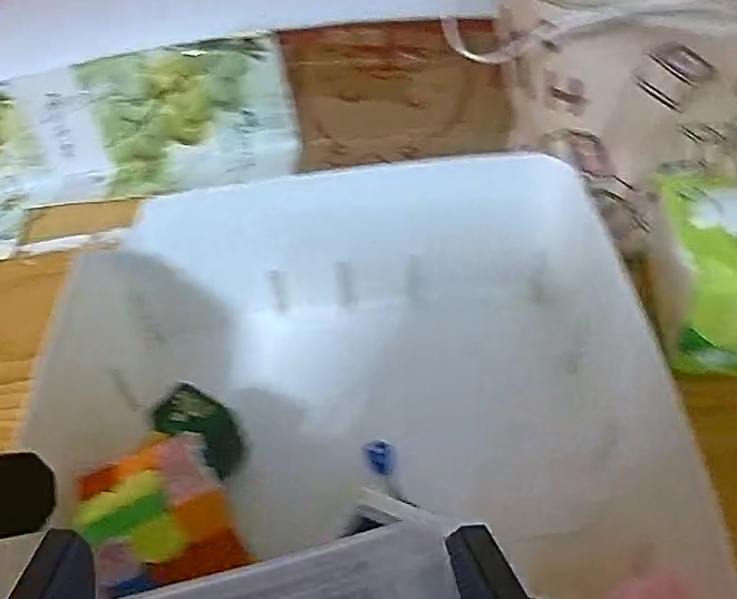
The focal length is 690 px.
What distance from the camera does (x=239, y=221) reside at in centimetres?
34.2

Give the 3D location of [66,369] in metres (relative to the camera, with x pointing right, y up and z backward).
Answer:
(-0.128, -0.029, -0.272)

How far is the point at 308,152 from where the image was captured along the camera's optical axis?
508mm

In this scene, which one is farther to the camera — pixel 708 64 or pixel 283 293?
pixel 283 293

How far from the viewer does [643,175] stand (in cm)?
35.8

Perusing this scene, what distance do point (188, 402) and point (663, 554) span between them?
207mm

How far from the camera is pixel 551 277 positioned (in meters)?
0.357

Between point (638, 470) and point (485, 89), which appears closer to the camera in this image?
point (638, 470)

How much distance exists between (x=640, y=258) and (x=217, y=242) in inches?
9.60

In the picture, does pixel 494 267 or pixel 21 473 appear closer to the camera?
pixel 21 473

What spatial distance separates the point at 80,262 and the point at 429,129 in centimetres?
29.2

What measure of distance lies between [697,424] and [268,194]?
0.240 metres

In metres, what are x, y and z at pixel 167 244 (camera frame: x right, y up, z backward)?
(-0.104, 0.029, -0.348)

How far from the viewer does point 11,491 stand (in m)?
0.125

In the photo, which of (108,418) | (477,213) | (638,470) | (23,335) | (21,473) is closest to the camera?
(21,473)

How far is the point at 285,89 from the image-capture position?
483 mm

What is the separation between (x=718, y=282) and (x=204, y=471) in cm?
24.1

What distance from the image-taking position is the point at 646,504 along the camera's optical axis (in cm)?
23.8

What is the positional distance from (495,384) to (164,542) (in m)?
0.182

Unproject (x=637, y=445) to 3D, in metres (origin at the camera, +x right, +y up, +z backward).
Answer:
(0.106, -0.054, -0.250)

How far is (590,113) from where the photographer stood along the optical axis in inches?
13.26

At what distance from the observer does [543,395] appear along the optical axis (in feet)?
1.076

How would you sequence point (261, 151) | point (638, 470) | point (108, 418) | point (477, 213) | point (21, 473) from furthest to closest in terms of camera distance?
point (261, 151) → point (477, 213) → point (108, 418) → point (638, 470) → point (21, 473)
